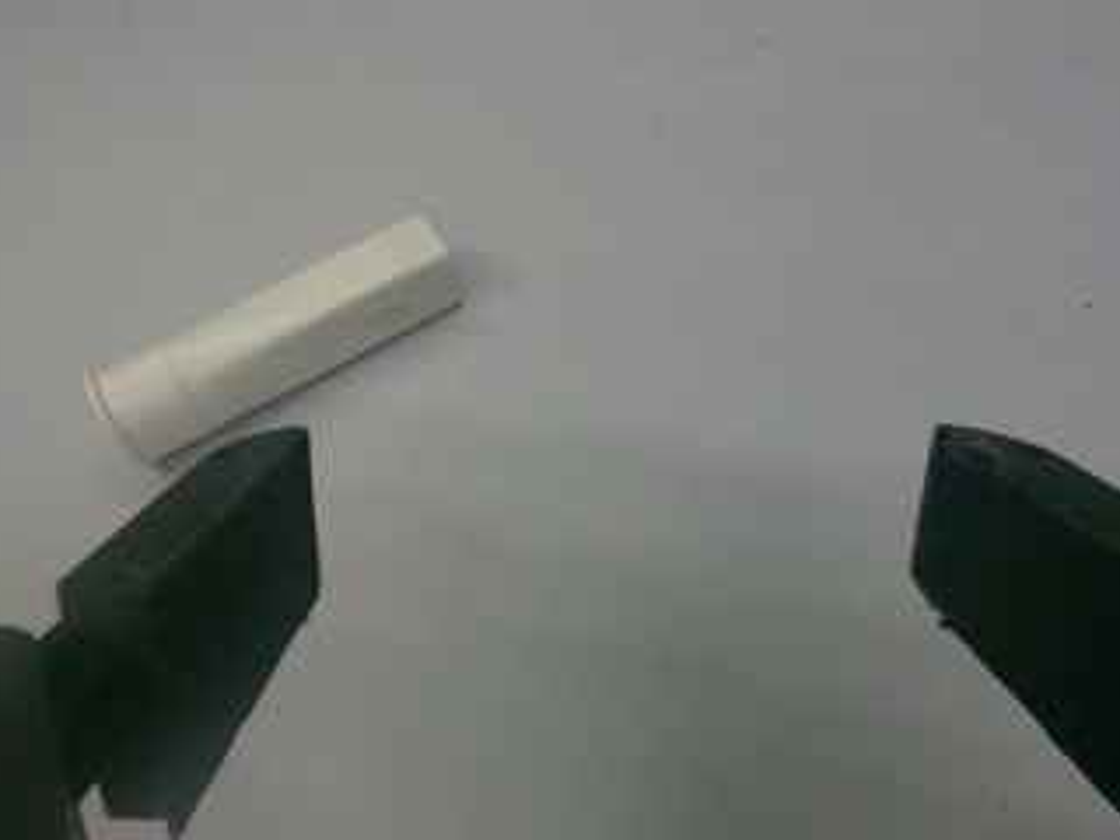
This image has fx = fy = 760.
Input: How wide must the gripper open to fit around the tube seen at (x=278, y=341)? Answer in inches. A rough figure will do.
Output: Somewhere near 1in.
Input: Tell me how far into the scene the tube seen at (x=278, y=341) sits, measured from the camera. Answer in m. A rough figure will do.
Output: The camera is 0.18m from the tube seen at (x=278, y=341).
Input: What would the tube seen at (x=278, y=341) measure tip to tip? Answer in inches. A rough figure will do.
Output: It's 3in long.
